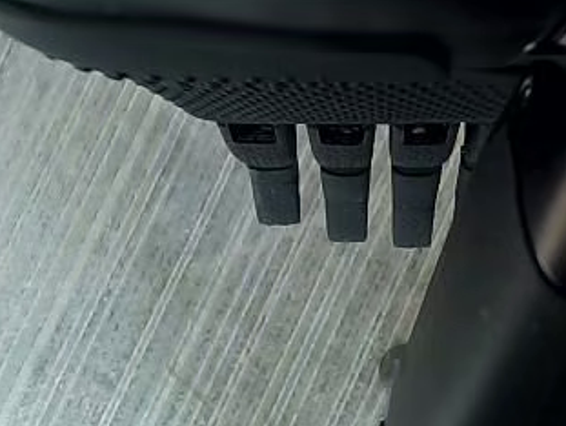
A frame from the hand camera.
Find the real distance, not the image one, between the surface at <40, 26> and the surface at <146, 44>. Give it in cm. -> 1.1
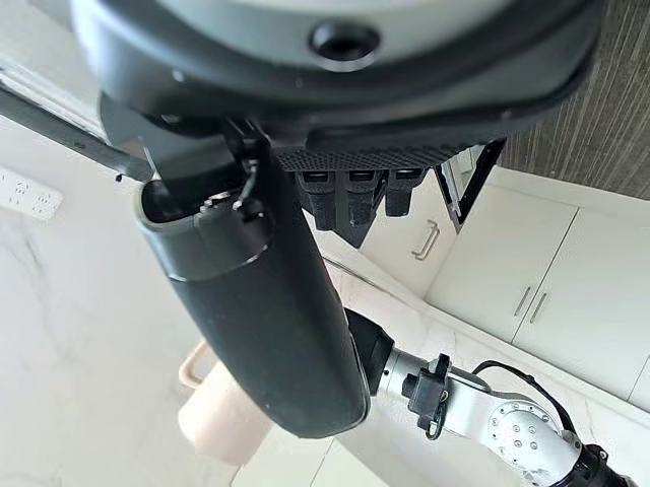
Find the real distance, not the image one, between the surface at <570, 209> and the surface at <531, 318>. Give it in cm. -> 44.2
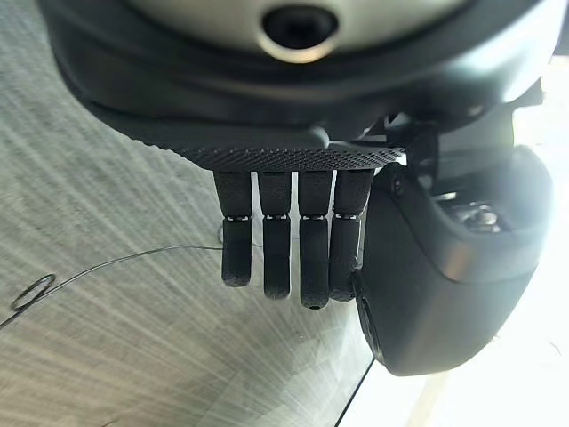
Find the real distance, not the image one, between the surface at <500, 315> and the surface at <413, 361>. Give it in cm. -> 2.6
